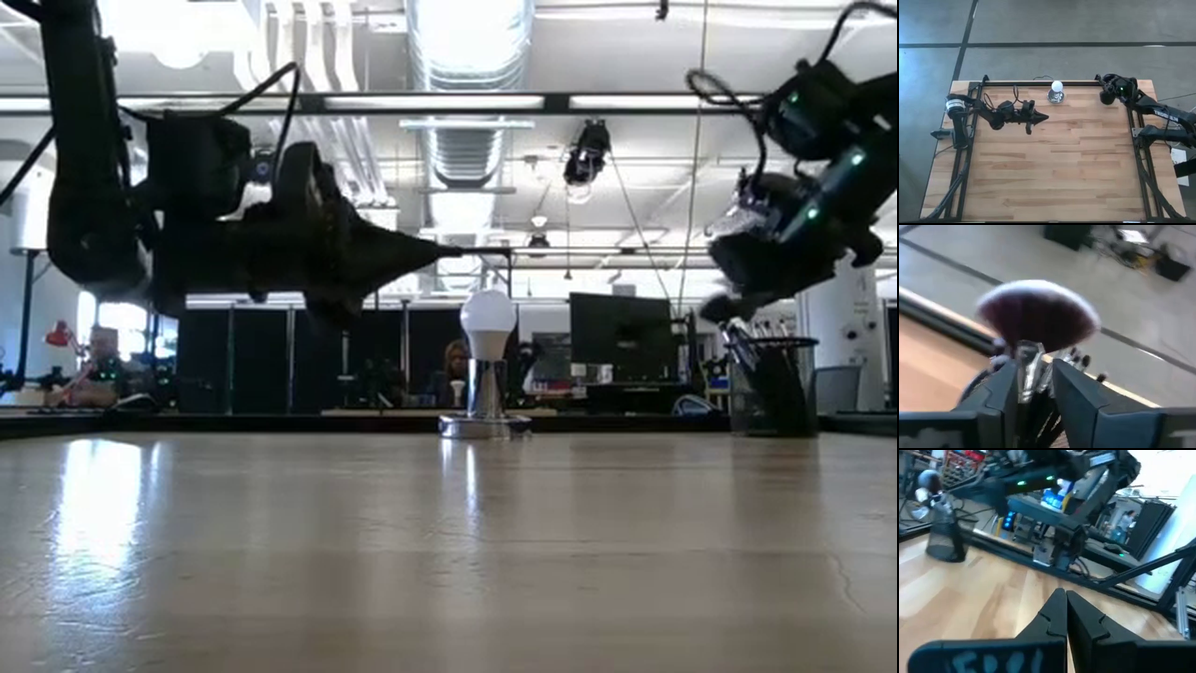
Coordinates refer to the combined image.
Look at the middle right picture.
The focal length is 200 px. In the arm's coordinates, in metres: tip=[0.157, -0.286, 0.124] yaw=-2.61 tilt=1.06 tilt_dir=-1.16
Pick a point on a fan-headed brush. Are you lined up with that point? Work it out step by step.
Fan-headed brush: pixel (1036, 318)
Where the gripper would land if lowered vertically: (1033, 378)
Error right in the image ≈ 0.000 m
Error up in the image ≈ 0.035 m
Image right, in the arm's axes = (cos(yaw), sin(yaw)) = (cos(-2.61), sin(-2.61)) = (-0.862, -0.507)
Image up, in the arm's axes = (-sin(yaw), cos(yaw)) = (0.507, -0.862)
Move = error right · image right + error up · image up = 0.000 · (-0.862, -0.507) + 0.035 · (0.507, -0.862) = (0.018, -0.030) m
Target = tip + move = (0.157, -0.286) + (0.018, -0.030) = (0.175, -0.316) m
Length of the move = √(0.018² + (-0.030)²) = 0.035 m
Lined up (within 0.02 m)? 0.035 ≥ 0.02, so no
